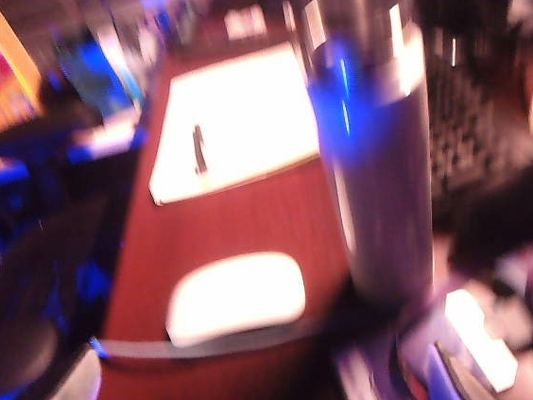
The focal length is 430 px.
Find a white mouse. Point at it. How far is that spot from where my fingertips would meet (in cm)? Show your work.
Where the fingertips would meet: pixel (262, 350), depth ≈ 9.6 cm
White mouse: pixel (252, 290), depth ≈ 34.7 cm
Forward = object depth - fingertip depth = 34.7 - 9.6 = 25.1 cm
Right of the fingertips ≈ -3.2 cm
Down from the fingertips ≈ 5.0 cm
Distance = sqrt(forward^2 + right^2 + down^2) = sqrt(25.1^2 + (-3.2)^2 + 5.0^2) = 25.8 cm
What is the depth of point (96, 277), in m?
0.90
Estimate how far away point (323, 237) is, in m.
0.39
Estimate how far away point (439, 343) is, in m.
0.29
